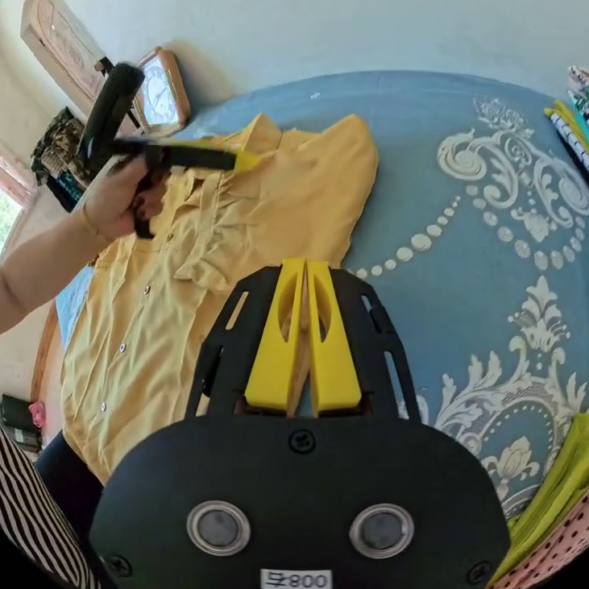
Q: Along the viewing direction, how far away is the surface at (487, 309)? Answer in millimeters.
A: 155 mm
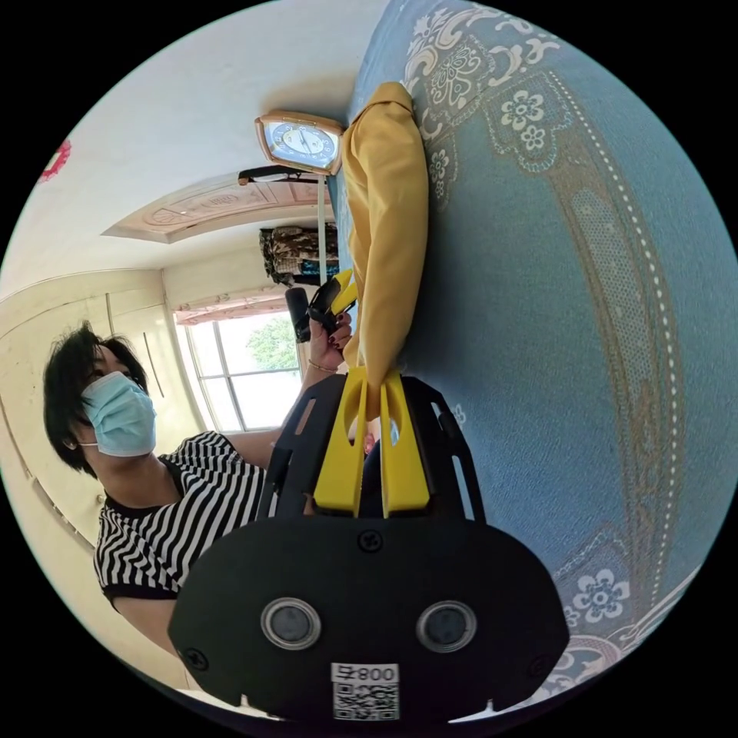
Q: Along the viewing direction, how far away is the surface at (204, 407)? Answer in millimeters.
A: 3532 mm
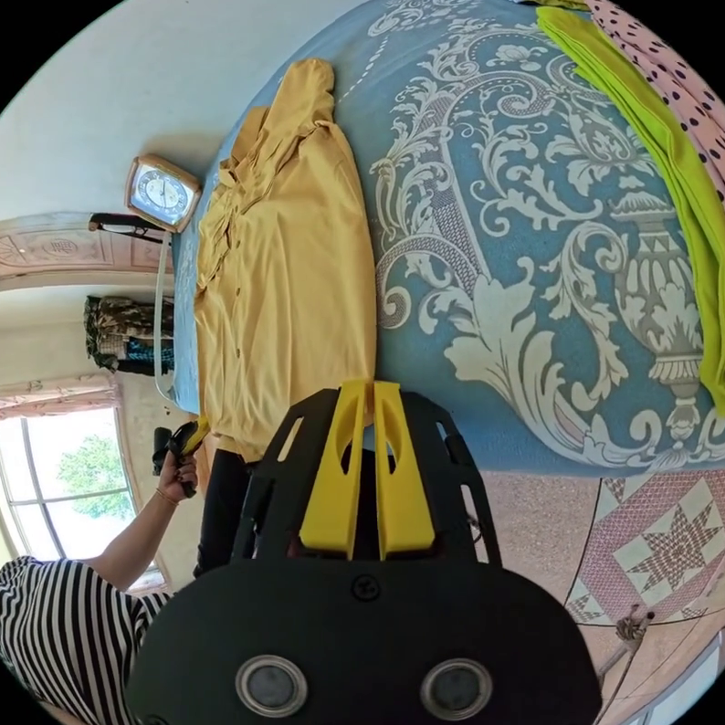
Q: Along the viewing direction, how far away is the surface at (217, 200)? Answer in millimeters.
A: 577 mm
